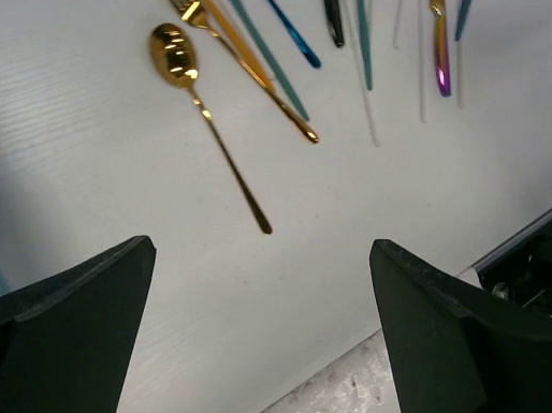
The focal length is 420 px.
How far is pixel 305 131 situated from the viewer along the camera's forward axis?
416 millimetres

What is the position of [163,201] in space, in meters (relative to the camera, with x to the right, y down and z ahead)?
(-0.098, -0.005, 0.369)

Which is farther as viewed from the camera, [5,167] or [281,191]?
[281,191]

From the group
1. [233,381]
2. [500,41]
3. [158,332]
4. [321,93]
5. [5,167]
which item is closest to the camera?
[5,167]

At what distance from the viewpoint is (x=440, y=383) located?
8.8cm

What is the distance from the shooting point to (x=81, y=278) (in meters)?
0.102

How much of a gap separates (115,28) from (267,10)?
0.468 feet

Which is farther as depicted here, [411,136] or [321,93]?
[411,136]

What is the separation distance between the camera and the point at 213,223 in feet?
1.264

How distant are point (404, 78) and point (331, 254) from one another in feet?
0.691

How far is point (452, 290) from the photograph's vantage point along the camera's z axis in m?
0.094

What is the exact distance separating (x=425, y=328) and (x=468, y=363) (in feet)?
0.070

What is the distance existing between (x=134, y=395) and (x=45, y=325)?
1.056 ft

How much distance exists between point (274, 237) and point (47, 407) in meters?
0.326

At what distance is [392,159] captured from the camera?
454 millimetres

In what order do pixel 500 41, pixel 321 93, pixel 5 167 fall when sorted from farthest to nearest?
pixel 500 41 > pixel 321 93 > pixel 5 167

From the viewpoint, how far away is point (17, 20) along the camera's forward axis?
32.6cm

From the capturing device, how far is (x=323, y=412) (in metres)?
0.428

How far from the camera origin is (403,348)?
0.374ft

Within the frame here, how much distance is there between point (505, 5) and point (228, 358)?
0.526 m

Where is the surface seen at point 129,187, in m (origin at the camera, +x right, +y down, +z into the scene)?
(-0.125, -0.017, 0.359)

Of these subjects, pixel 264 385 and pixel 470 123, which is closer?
pixel 264 385

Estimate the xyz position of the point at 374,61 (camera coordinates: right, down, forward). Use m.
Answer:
(0.105, -0.155, 0.445)
